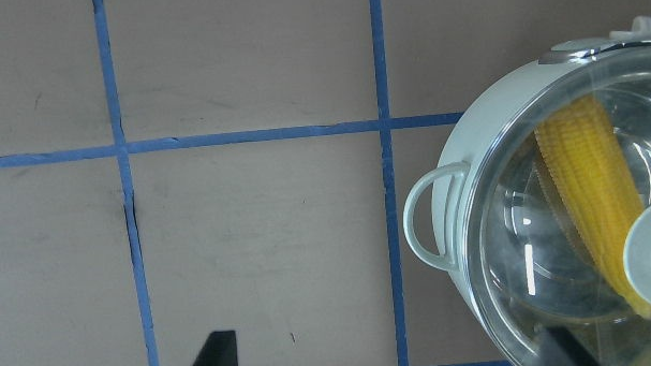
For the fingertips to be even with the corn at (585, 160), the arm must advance 7.7 inches.
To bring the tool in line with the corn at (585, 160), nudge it right.
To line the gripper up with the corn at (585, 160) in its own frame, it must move 1.5 inches up.
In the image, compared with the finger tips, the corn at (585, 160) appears higher.
